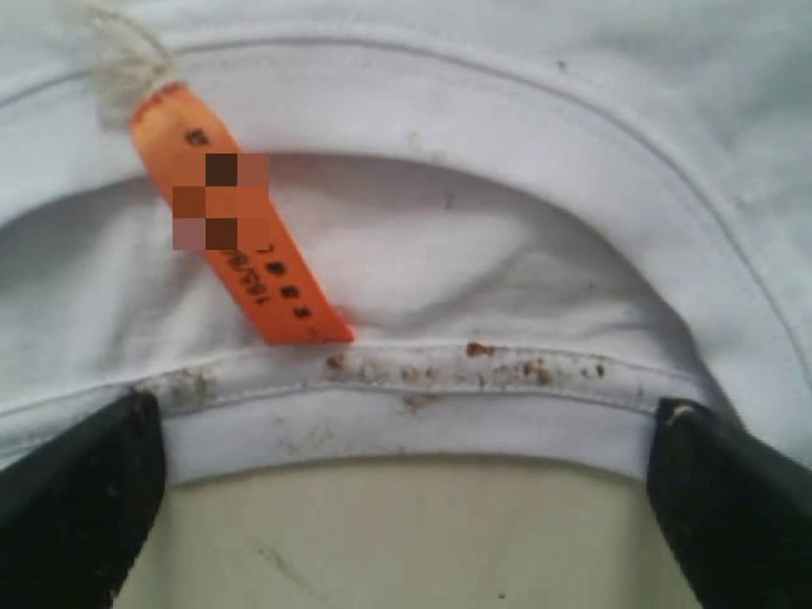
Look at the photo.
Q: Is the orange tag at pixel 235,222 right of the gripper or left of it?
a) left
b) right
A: a)
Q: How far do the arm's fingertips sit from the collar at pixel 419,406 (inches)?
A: 0.3 inches
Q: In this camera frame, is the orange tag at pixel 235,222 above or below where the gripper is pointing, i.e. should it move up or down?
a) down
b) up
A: b)
